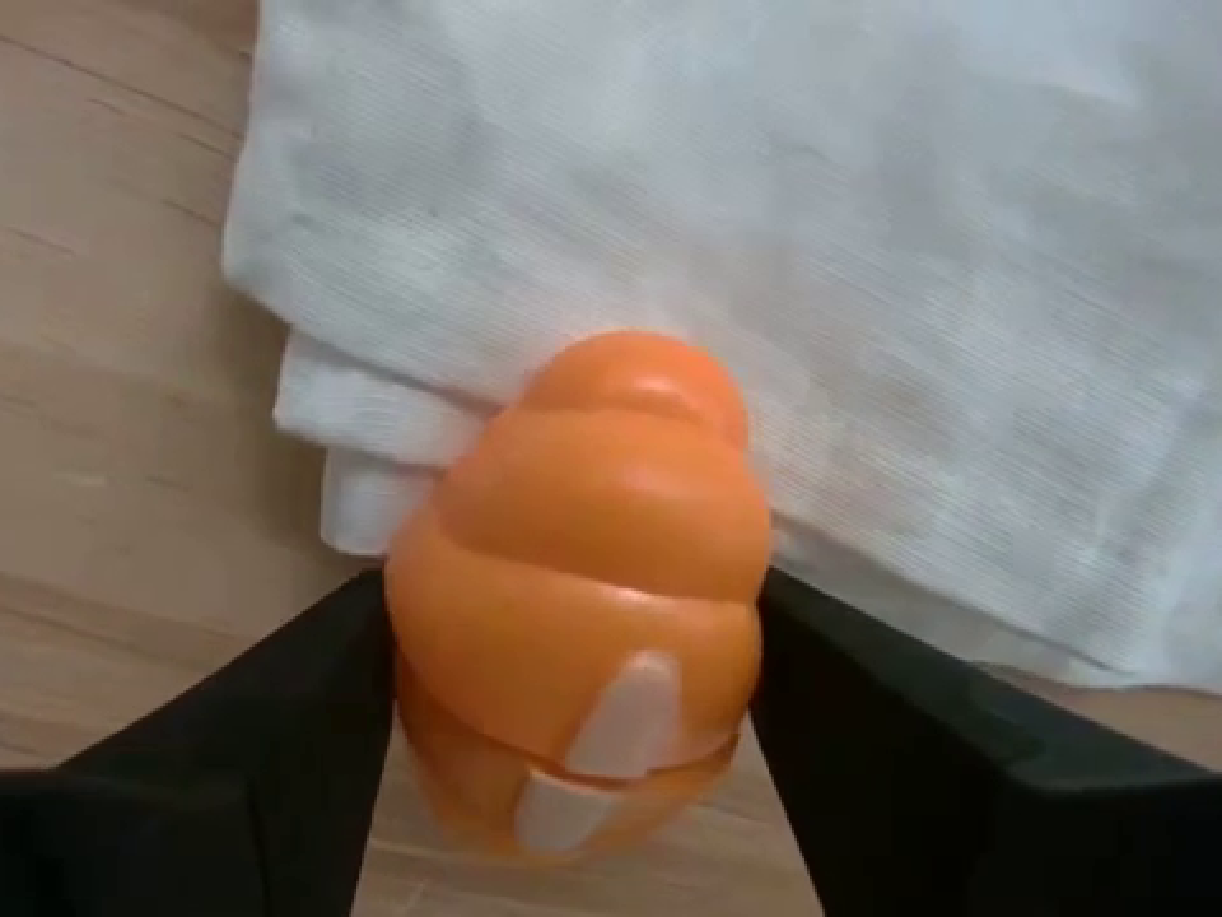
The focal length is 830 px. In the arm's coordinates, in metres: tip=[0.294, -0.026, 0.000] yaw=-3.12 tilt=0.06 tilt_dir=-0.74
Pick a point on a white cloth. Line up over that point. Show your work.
White cloth: at (818, 281)
Spot straight below the gripper: (579, 599)
Offset right in the picture: about 0.027 m
Offset up in the picture: about 0.041 m
Picture right, in the arm's axes = (cos(yaw), sin(yaw)) = (cos(-3.12), sin(-3.12)) = (-1.000, -0.022)
Picture up, in the arm's axes = (-sin(yaw), cos(yaw)) = (0.022, -1.000)
Move = offset right * picture right + offset up * picture up = 0.027 * (-1.000, -0.022) + 0.041 * (0.022, -1.000) = (-0.026, -0.042) m
Target = tip + move = (0.294, -0.026) + (-0.026, -0.042) = (0.268, -0.068) m
Distance to move = sqrt((-0.026)^2 + (-0.042)^2) = 0.049 m
Lined up before moving (within 0.02 m)? 0.049 >= 0.02, so no
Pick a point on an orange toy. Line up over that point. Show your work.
Orange toy: at (579, 612)
Spot straight below the gripper: (579, 599)
Offset right in the picture: about -0.001 m
Offset up in the picture: about 0.013 m
Picture right, in the arm's axes = (cos(yaw), sin(yaw)) = (cos(-3.12), sin(-3.12)) = (-1.000, -0.022)
Picture up, in the arm's axes = (-sin(yaw), cos(yaw)) = (0.022, -1.000)
Move = offset right * picture right + offset up * picture up = -0.001 * (-1.000, -0.022) + 0.013 * (0.022, -1.000) = (0.001, -0.013) m
Target = tip + move = (0.294, -0.026) + (0.001, -0.013) = (0.295, -0.039) m
Distance to move = sqrt(0.001^2 + (-0.013)^2) = 0.013 m
Lined up before moving (within 0.02 m)? 0.013 < 0.02, so yes
